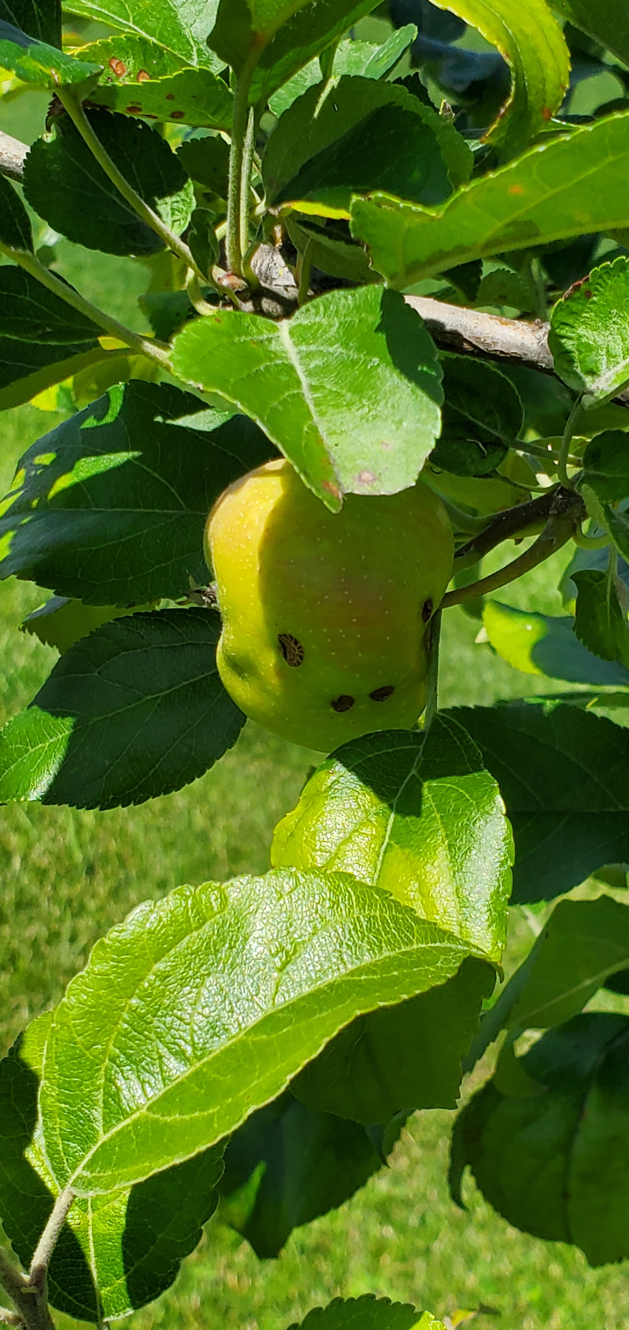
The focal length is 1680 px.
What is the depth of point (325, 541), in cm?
36.7
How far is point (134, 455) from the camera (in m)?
0.422
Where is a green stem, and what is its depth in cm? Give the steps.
Position in the image: (237, 164)
Opposite edges: (231, 270), (255, 52)
Apparent span = sqrt((255 - 231)**2 + (270 - 52)**2) = 219 px
True span ~ 4.9 cm
Depth = focal length * true span / apparent span = 1680 * 4.9 / 219 = 37.6 cm
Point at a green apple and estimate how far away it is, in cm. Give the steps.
Position in the image: (327, 604)
Opposite edges: (287, 463), (343, 742)
Apparent span = sqrt((343 - 287)**2 + (742 - 463)**2) = 285 px
True span ~ 6.4 cm
Depth = focal length * true span / apparent span = 1680 * 6.4 / 285 = 37.7 cm
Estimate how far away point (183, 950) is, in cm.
31.6
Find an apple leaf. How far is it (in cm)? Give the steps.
Position in the image: (216, 1012)
Opposite edges: (44, 1124), (395, 901)
Apparent span = sqrt((395 - 44)**2 + (1124 - 901)**2) = 416 px
True span ~ 7.8 cm
Depth = focal length * true span / apparent span = 1680 * 7.8 / 416 = 31.5 cm
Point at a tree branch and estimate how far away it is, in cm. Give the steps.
Position in the image: (531, 556)
Opposite edges: (440, 608), (583, 502)
Apparent span = sqrt((583 - 440)**2 + (608 - 502)**2) = 178 px
True span ~ 4.3 cm
Depth = focal length * true span / apparent span = 1680 * 4.3 / 178 = 40.6 cm
